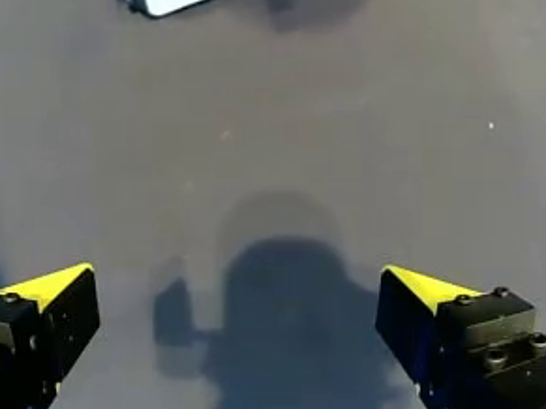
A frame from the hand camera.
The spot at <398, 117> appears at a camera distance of 223mm.
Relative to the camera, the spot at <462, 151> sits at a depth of 221mm.
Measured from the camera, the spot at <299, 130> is 225mm away.
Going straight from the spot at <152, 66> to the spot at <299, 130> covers 102mm.
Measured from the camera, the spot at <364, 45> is 227mm away.
